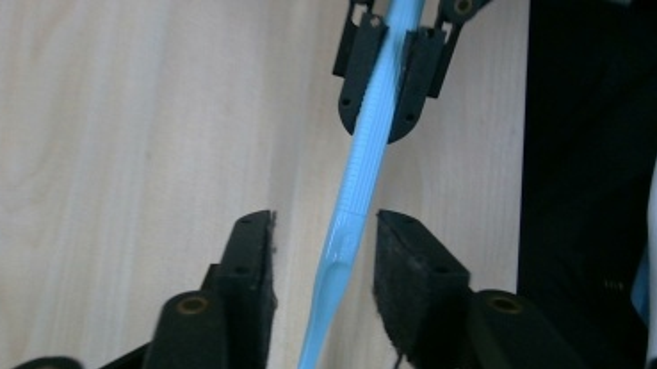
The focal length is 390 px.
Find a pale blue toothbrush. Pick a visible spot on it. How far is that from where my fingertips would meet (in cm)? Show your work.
Where the fingertips would meet: pixel (326, 239), depth: about 11.4 cm
Pale blue toothbrush: pixel (323, 311), depth: about 12.2 cm
Forward = object depth - fingertip depth = 12.2 - 11.4 = 0.8 cm
Right of the fingertips: about 0.0 cm
Down from the fingertips: about 2.3 cm
Total distance = sqrt(forward^2 + right^2 + down^2) = sqrt(0.8^2 + 0.0^2 + 2.3^2) = 2.4 cm
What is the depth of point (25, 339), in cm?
19.0
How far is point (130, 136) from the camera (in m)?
0.20
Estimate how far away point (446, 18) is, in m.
0.12
